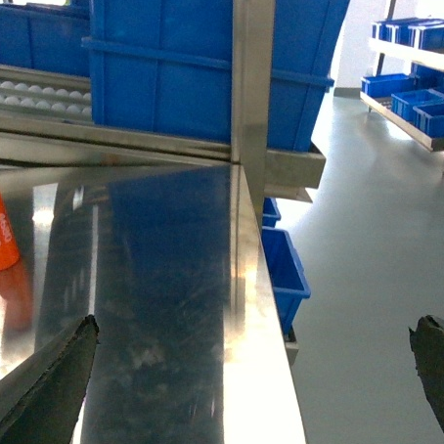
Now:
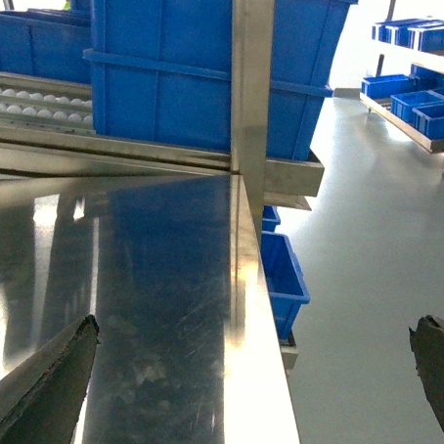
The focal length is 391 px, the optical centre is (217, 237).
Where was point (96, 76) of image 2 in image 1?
[94, 65]
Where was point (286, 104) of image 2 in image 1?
[287, 94]
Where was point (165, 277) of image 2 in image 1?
[164, 263]
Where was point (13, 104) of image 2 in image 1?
[11, 95]
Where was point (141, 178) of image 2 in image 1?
[140, 168]
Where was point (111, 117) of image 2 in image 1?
[110, 107]
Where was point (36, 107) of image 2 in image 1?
[35, 98]
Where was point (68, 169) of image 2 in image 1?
[67, 159]
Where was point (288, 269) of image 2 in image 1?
[288, 264]
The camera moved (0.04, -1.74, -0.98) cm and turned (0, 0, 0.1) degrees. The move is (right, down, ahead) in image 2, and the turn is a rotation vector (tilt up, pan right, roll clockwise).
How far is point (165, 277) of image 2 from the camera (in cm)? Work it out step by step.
Same point in image 1: (164, 263)
Lens distortion: small
Without the rotation = (164, 263) rotated by (0, 0, -0.1) degrees = (164, 263)
Disparity in y = 263 − 277 = -14 px
Pixels from centre = 263 − 237 = 26 px
Depth = (focal length × move down − pixels from centre × move ahead) ÷ disparity = (391 × (-1.74) − 26 × (-0.98)) ÷ (-14) = (-680.34 − (-25.48)) ÷ (-14) = -654.86 ÷ (-14) = 46.8 cm
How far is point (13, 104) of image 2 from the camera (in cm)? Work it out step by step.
Same point in image 1: (11, 95)
Lens distortion: small
Without the rotation = (11, 95) rotated by (0, 0, -0.1) degrees = (11, 95)
Disparity in y = 95 − 104 = -9 px, too small to triangulate
Estimated depth ≈ 99.8 cm
